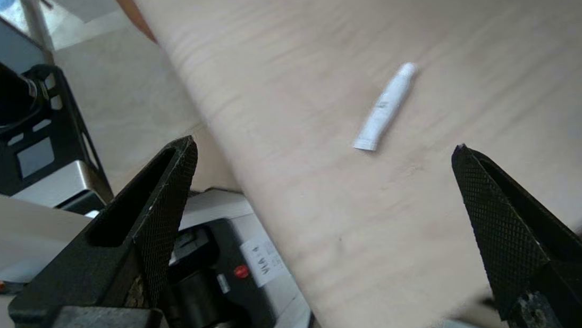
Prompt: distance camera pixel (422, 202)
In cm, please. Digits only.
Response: 22.5

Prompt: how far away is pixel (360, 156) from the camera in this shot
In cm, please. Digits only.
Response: 24.5

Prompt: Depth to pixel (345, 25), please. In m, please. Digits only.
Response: 0.286

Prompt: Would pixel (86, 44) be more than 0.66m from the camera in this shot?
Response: Yep

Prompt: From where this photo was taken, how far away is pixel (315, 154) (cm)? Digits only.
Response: 25.4

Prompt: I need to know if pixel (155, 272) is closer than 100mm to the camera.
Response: Yep

